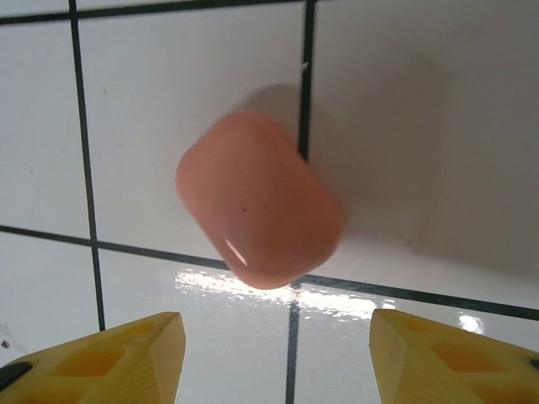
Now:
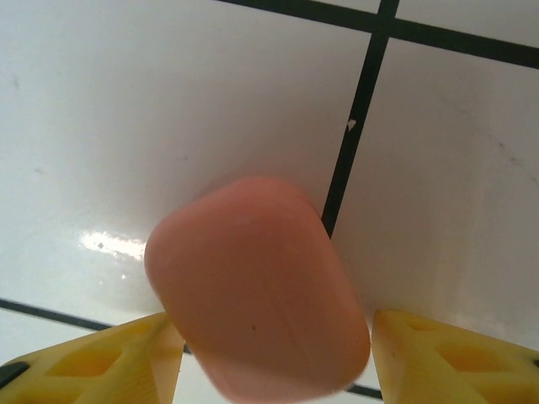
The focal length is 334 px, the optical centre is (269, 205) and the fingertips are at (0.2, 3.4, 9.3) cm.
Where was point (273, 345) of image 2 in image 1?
[260, 222]
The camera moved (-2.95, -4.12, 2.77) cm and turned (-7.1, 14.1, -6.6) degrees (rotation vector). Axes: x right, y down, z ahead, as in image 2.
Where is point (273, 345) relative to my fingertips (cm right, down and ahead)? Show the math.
Match in image 1: (260, 222)
Lens distortion: small
Corrected for the turn = (260, 222) rotated by (7.1, -14.1, 6.6) degrees = (176, 174)
Parallax in y = 174 - 345 = -171 px
Pixels from centre = 174 - 205 = -31 px
Depth = (focal length * move down - pixels from centre * move ahead) / parallax = (334 * (-4.12) - (-31) * 2.77) / (-171) = (-1376.08 - (-85.87)) / (-171) = -1290.21 / (-171) = 7.5 cm
Right of the camera = (x - centre x) * depth / focal length = (273 - 269) * 7.5 / 334 = 0.1 cm
Down from the camera = (y - centre y) * depth / focal length = (345 - 205) * 7.5 / 334 = 3.1 cm
From the fingertips = (right, down, depth) - fingertips = (0.1, 3.1, 7.5) - (0.2, 3.4, 9.3) = (-0.1, -0.3, -1.8) cm
Is that point where the fingertips would close? maybe
